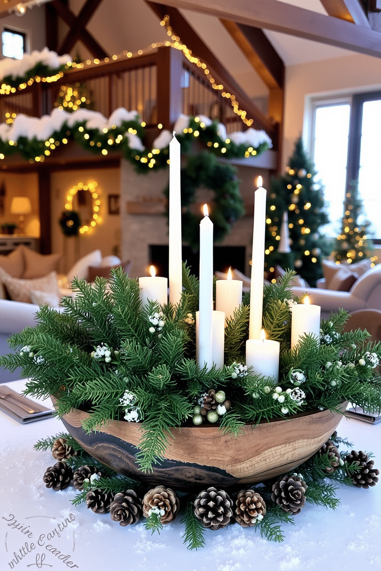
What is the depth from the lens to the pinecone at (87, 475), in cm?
69.6
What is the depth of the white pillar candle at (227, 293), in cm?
74.5
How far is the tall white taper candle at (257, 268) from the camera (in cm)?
67.2
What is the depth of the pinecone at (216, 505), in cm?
59.8
